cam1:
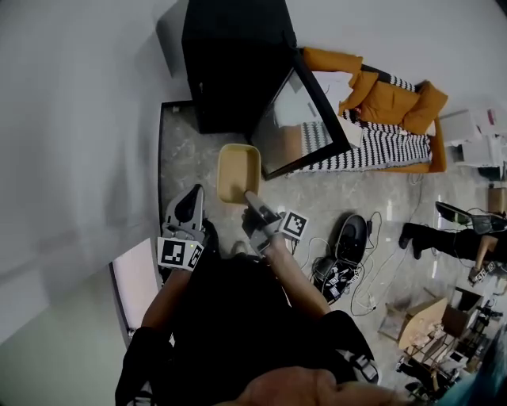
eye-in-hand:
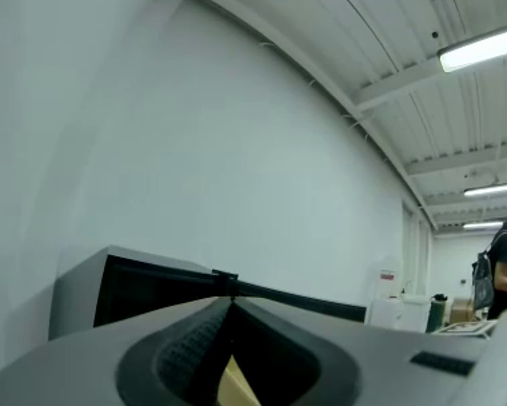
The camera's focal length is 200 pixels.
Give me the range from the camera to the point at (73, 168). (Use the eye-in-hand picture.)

25 inches

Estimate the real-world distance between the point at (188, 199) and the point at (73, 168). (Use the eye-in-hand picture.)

22 inches

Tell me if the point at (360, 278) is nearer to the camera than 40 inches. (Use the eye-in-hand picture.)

nope

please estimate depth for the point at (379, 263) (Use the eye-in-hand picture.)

89 inches

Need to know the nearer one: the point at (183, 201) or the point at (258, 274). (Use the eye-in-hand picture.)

the point at (183, 201)

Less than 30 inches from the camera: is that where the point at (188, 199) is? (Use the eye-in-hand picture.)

nope

